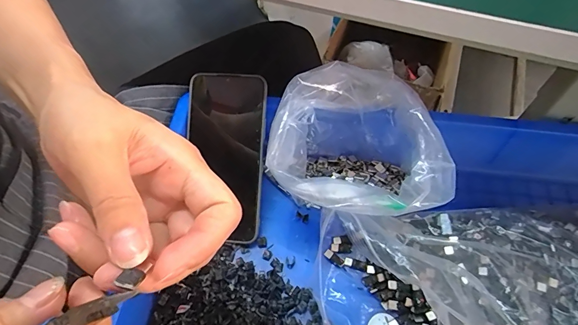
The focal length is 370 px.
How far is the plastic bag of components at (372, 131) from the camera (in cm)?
33.5
